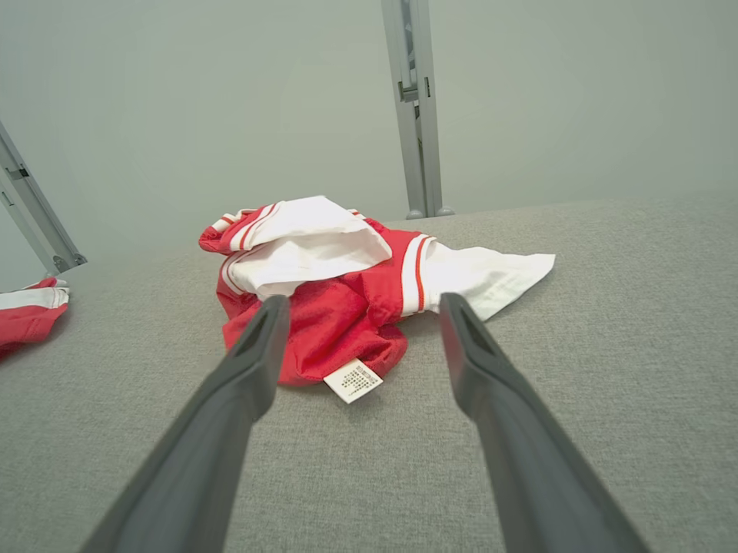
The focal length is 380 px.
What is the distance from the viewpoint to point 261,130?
799 millimetres

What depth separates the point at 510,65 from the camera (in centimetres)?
67.4

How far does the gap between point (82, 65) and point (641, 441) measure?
1103 millimetres

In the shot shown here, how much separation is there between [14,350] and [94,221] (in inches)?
29.48

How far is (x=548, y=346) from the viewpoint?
0.260 m

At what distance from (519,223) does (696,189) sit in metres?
0.553

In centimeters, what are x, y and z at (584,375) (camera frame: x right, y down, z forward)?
(13.2, 6.1, 23.6)

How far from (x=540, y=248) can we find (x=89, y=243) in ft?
3.814

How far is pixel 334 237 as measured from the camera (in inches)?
11.51

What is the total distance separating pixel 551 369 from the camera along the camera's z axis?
24.5 cm

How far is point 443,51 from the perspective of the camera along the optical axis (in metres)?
0.680

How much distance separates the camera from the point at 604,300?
289mm

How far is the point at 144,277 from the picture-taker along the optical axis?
1.553ft

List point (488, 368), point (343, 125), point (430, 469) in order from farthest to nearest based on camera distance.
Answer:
point (343, 125)
point (430, 469)
point (488, 368)

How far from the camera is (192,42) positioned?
72.6cm

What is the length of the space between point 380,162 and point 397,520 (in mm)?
714

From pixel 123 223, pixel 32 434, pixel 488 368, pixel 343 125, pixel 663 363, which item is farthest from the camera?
pixel 123 223

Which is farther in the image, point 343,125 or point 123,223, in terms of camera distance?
point 123,223

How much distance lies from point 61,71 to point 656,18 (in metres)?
1.161

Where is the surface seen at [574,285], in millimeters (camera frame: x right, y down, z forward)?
(164, 7, 310)

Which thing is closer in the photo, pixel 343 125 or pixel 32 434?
pixel 32 434

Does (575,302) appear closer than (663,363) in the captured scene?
No

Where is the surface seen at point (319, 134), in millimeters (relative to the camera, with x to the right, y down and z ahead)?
(-104, -299, 789)
